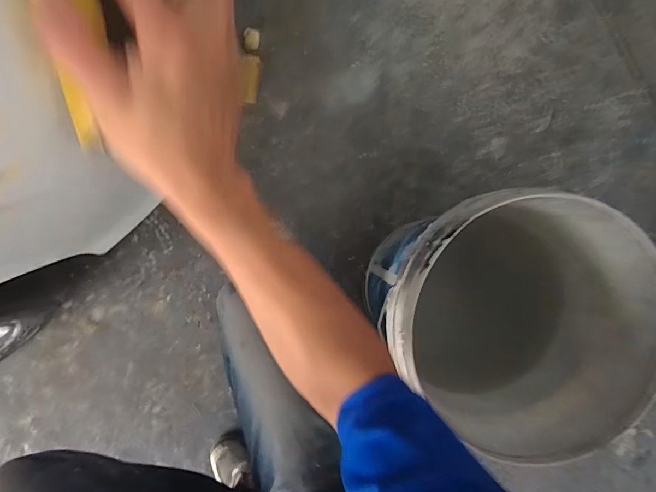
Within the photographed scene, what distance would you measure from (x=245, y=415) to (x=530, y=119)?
0.748 m

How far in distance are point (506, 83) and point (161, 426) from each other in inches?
37.63

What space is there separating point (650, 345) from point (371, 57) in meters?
0.625

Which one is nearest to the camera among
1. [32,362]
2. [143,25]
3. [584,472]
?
[143,25]

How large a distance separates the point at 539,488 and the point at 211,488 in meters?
0.660

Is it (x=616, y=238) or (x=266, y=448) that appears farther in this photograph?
(x=266, y=448)

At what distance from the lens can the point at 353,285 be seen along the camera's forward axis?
75.9cm

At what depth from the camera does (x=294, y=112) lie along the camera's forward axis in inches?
29.27

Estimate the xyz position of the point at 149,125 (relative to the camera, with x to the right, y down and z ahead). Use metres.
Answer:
(-0.095, -0.064, 0.206)

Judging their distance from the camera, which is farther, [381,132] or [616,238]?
[381,132]

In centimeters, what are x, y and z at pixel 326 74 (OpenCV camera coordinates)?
(-0.3, -31.9, 73.1)

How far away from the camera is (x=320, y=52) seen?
722mm

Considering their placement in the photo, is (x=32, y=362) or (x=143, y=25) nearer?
(x=143, y=25)

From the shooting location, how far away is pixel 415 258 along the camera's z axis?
1.432 feet

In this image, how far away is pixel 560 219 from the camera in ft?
1.657

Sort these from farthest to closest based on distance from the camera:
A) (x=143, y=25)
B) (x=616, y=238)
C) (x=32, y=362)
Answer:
(x=32, y=362)
(x=616, y=238)
(x=143, y=25)

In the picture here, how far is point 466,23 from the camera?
766mm

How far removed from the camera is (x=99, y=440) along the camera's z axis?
741 millimetres

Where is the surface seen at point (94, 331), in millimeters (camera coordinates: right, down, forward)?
(-455, 166, 738)

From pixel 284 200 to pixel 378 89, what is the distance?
0.273 m

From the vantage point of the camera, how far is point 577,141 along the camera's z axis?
2.548ft

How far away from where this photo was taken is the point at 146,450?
2.438 ft

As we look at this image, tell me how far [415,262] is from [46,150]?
0.343 m
